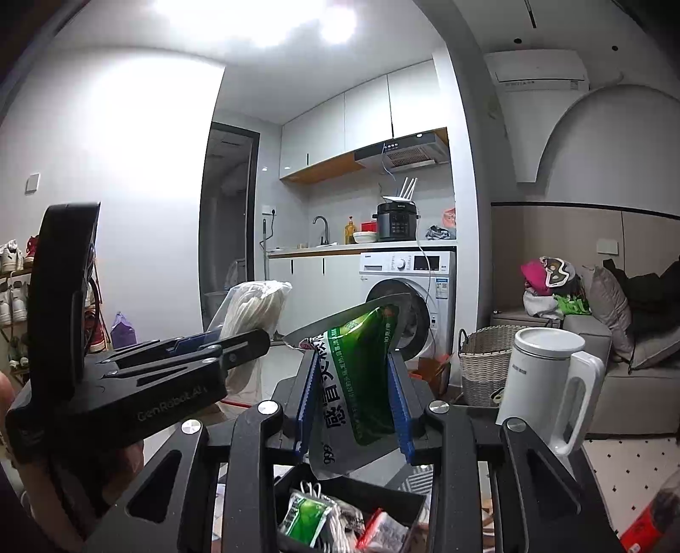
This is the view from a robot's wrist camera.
which nearer the point at (463, 129) vs the point at (370, 209): point at (463, 129)
which nearer the point at (344, 217) vs the point at (480, 346): point at (480, 346)
which nearer the point at (471, 284) vs the point at (333, 390): point at (333, 390)
the point at (423, 306) depth from viewpoint (m): 1.29
